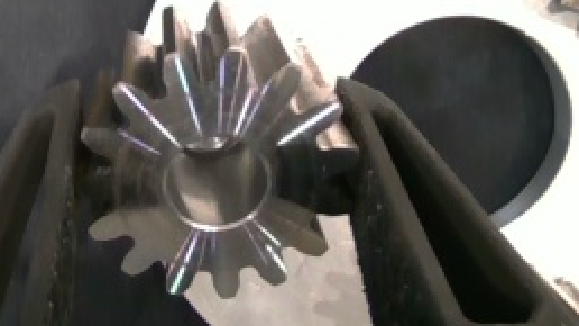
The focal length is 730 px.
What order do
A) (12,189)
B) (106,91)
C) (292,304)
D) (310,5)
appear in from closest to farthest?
1. (12,189)
2. (106,91)
3. (310,5)
4. (292,304)

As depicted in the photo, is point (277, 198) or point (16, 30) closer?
point (277, 198)

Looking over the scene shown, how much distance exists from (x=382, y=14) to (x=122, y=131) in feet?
0.23

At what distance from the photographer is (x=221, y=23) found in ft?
0.40

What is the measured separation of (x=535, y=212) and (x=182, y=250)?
94mm

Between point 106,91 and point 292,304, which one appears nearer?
point 106,91

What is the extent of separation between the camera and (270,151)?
10.8cm

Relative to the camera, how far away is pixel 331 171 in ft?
0.36

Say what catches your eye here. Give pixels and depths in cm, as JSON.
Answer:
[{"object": "larger gear", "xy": [200, 183], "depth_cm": 10.8}]

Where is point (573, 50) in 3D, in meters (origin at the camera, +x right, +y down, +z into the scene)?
(0.056, -0.023, 0.162)

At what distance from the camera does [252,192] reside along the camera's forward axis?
10.9 cm

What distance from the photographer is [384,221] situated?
100mm

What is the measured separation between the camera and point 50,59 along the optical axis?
0.16 meters

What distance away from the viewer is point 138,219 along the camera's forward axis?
10.9 cm

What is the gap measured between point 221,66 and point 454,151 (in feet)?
0.27

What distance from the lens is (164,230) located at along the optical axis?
0.357 feet

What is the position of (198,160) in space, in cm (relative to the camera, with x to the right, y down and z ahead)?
(-1.4, 0.0, 10.7)

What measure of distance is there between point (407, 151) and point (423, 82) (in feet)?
0.21
